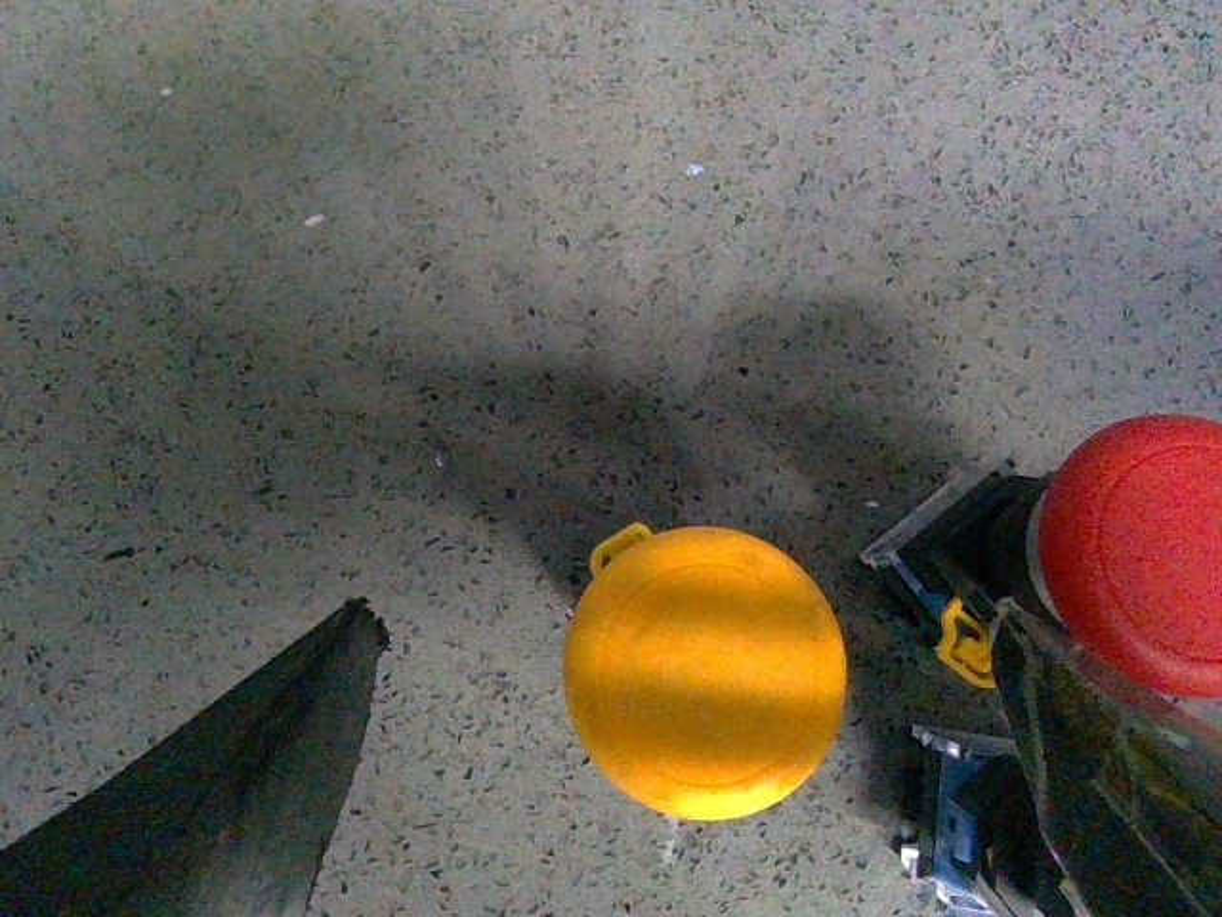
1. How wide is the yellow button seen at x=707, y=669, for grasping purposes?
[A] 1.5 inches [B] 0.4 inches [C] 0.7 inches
A
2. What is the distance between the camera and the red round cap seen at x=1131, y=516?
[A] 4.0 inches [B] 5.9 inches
A
